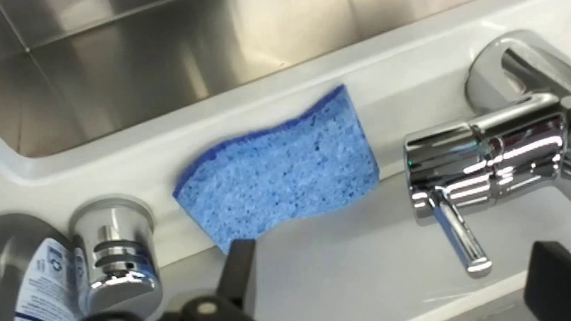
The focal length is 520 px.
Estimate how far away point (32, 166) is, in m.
0.270
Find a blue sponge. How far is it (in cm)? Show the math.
Pixel: (282, 168)
Endpoints: (192, 218), (365, 134)
Apparent size = sqrt((365 - 192)^2 + (218 - 134)^2) = 192 px
Actual size: about 10.7 cm
Distance from the camera = focal length * actual size / apparent size = 520 * 10.7 / 192 = 29.0 cm
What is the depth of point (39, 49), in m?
0.382
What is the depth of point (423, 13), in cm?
40.9
